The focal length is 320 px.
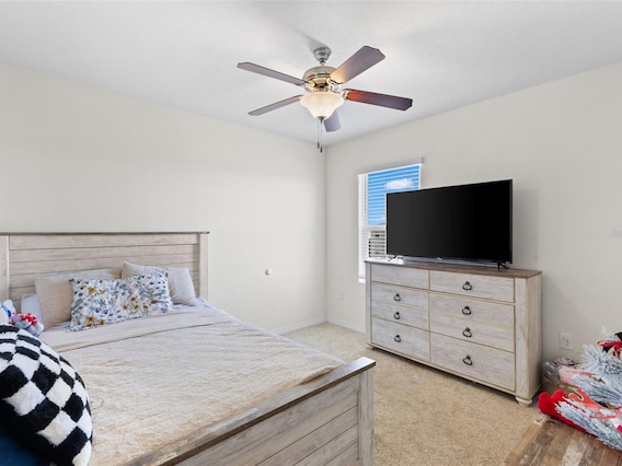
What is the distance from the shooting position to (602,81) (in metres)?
2.41

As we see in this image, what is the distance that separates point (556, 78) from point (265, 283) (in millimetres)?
3342

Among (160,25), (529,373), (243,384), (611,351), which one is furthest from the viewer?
(529,373)

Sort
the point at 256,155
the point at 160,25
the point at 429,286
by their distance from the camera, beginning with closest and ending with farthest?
the point at 160,25 → the point at 429,286 → the point at 256,155

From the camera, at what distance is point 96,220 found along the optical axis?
2.67 metres

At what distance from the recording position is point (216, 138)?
134 inches

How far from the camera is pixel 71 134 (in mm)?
2552

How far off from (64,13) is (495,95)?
10.6ft

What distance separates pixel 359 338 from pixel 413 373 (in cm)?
96

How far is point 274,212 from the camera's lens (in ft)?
12.8

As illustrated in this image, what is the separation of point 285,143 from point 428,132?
170cm

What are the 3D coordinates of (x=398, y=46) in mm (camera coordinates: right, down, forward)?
(556, -1202, 2055)

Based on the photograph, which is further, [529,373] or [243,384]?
[529,373]

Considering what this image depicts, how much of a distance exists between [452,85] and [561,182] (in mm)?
1161

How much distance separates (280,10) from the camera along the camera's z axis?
170 cm

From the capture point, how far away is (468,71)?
95.2 inches

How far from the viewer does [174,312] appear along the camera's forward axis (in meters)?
2.40

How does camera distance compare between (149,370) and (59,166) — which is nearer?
(149,370)

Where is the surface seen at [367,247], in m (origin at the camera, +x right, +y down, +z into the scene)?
(0.71, 0.19, 4.04)

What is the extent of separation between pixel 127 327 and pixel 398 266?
2377 millimetres

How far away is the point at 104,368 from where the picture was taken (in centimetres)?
149

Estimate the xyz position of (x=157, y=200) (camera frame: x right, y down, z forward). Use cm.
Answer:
(-150, -31, 301)

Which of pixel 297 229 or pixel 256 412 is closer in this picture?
pixel 256 412
